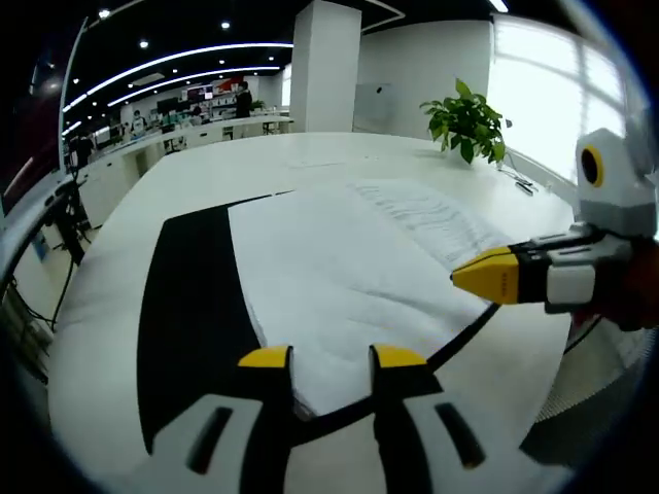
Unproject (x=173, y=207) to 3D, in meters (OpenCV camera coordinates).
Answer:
(-0.276, -0.068, 0.300)

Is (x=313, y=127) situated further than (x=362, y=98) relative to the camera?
No

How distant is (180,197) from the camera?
1.093 feet

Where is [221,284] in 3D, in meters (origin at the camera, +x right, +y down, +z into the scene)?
(-0.101, 0.035, 0.179)

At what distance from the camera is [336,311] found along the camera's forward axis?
16.3 centimetres

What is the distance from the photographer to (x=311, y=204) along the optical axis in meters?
0.304

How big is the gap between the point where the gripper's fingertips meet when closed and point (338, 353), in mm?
23

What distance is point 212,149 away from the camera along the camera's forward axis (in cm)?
67.7

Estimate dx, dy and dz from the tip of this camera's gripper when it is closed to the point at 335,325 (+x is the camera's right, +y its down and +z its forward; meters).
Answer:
(-0.001, 0.000, 0.037)

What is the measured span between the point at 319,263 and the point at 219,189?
275mm

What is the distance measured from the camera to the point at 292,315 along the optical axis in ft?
0.520

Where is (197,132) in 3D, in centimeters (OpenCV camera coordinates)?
(-134.4, -114.0, 163.5)

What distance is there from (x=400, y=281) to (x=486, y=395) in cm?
13.0

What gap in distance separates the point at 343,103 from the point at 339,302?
10.158 ft

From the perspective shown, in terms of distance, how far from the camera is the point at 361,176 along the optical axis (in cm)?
43.9

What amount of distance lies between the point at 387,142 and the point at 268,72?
6.762 meters

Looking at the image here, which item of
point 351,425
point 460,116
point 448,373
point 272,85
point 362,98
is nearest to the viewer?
point 351,425

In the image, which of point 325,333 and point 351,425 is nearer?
point 351,425

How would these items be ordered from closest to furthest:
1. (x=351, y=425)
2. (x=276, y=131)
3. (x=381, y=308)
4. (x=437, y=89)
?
(x=351, y=425) < (x=381, y=308) < (x=437, y=89) < (x=276, y=131)

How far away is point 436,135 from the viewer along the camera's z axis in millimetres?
811

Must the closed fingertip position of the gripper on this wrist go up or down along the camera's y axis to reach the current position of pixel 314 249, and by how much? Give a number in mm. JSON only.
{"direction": "up", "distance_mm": 55}

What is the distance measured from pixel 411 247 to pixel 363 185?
178 millimetres

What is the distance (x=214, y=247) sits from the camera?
0.221 m

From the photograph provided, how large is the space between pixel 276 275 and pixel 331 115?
9.707 feet

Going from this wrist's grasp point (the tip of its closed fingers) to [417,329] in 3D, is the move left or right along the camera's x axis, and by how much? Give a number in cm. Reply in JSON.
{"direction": "right", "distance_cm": 6.2}

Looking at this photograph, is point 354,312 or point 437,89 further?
point 437,89

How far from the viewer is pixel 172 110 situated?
10.710 ft
